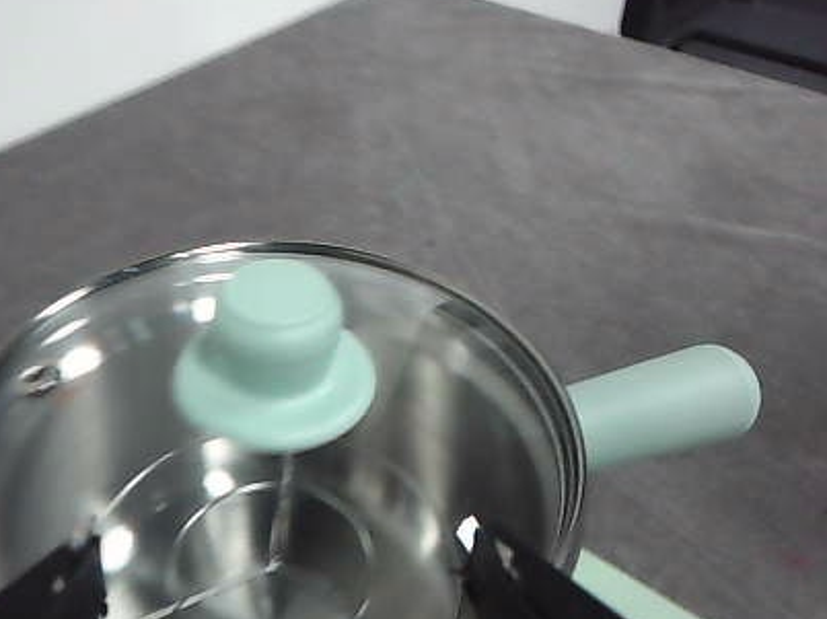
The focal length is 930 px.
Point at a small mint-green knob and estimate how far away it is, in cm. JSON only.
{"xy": [274, 379], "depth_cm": 21.3}
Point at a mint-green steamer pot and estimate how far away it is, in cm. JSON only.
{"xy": [278, 426], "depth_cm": 21.5}
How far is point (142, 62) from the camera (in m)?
0.715
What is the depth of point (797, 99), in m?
0.720
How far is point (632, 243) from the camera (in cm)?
56.5
